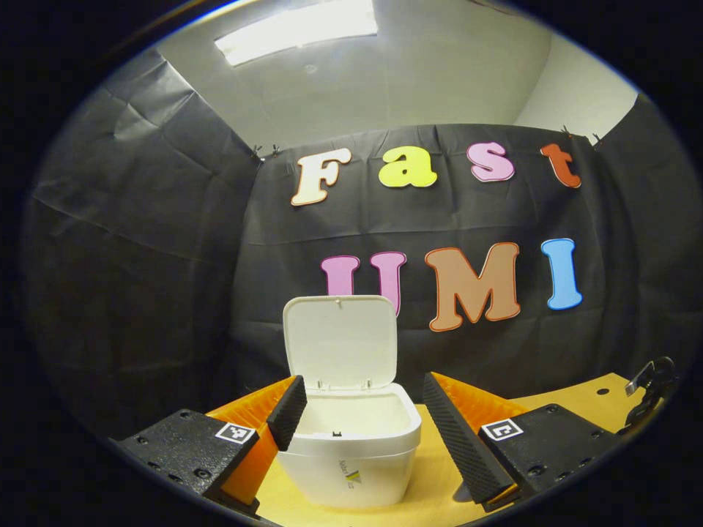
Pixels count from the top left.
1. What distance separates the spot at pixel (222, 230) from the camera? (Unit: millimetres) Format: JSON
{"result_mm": 819}
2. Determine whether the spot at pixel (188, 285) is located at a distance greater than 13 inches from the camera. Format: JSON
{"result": true}
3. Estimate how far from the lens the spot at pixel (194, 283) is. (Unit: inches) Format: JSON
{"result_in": 26}
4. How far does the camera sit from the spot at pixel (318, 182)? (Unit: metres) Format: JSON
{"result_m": 0.92}
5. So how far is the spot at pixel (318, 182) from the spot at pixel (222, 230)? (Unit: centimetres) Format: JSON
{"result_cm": 46}
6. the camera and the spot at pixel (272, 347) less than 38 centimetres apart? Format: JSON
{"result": false}
